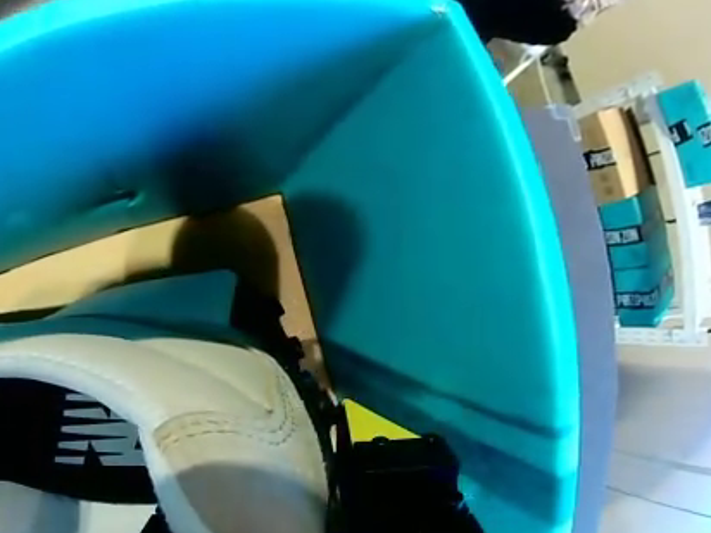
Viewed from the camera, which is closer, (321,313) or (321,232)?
(321,232)

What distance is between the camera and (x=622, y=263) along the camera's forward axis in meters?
0.98

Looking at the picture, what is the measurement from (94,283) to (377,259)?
0.422 ft

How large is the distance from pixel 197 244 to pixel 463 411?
133mm

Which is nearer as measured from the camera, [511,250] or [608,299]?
[511,250]

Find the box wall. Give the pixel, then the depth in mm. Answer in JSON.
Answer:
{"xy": [428, 225], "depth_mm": 80}

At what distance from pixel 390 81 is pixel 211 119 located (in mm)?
42

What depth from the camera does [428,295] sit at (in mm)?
88

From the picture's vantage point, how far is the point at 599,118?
87.3 centimetres

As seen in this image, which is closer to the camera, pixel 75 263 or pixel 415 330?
pixel 415 330

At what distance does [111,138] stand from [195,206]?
0.268ft

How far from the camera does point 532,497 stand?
0.217 ft

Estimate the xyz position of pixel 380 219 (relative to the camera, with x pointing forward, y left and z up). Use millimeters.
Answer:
(98, -7, 13)

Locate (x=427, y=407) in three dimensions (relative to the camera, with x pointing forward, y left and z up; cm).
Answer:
(10.2, -2.2, -4.2)

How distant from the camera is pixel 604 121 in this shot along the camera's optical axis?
2.867 feet

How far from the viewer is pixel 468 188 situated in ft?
0.22

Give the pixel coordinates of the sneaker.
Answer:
(204, 432)

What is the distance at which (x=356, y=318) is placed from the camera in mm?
131

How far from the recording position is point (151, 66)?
4.7 centimetres
